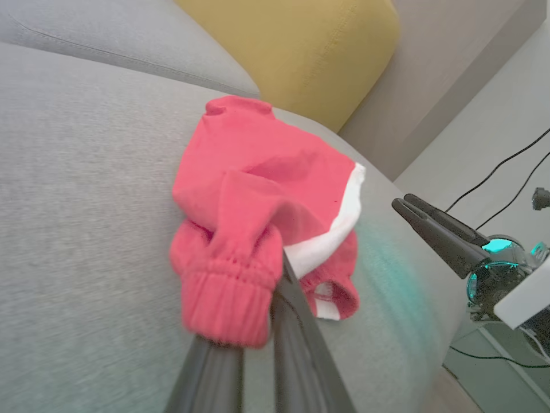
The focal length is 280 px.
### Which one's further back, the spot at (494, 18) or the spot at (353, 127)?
spot at (353, 127)

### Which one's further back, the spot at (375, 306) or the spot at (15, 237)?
spot at (375, 306)

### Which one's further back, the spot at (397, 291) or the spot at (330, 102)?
spot at (330, 102)

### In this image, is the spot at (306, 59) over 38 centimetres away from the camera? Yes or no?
yes

